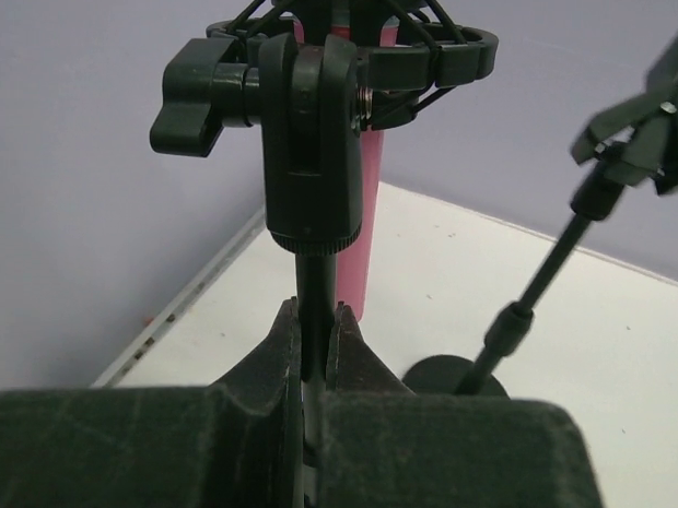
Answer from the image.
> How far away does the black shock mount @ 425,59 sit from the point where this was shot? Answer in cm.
10.8 centimetres
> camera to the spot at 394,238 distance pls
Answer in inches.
22.6 inches
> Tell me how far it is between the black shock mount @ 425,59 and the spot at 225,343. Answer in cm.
36.5 centimetres
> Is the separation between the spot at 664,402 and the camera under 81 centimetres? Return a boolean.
true
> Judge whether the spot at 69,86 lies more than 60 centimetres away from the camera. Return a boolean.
false
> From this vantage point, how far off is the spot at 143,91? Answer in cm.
35.5 centimetres
